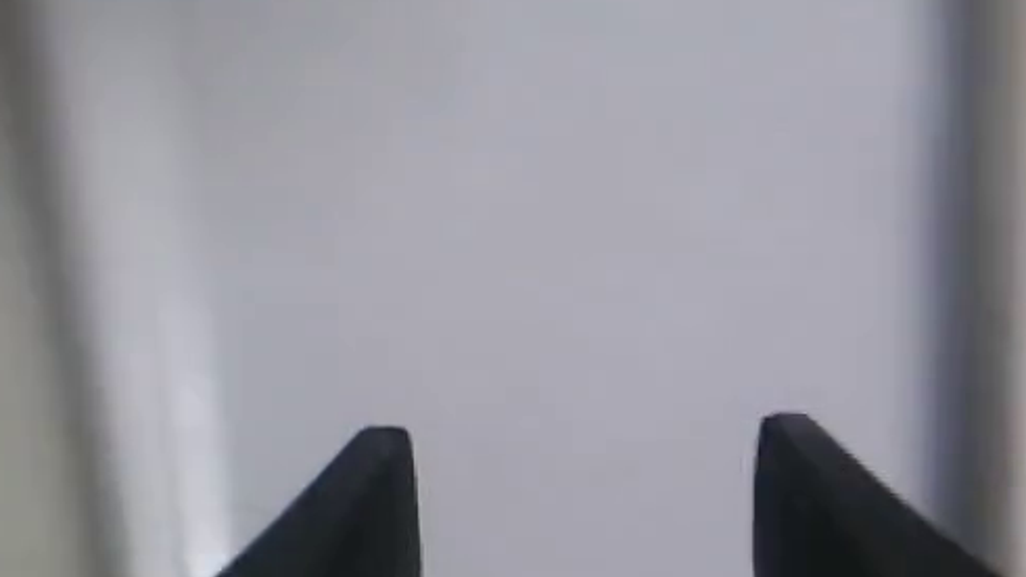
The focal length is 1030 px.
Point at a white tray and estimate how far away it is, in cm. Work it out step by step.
Location: (531, 130)
Edge pixels: (80, 252), (935, 252)
Size in pixels = 935 − 80 = 855 px
Real size ≈ 16.6 cm
Distance = focal length × real size / size in pixels = 1030 × 16.6 / 855 = 20.0 cm
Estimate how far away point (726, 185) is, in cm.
19.9
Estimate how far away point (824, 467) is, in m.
0.101
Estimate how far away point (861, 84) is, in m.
0.195
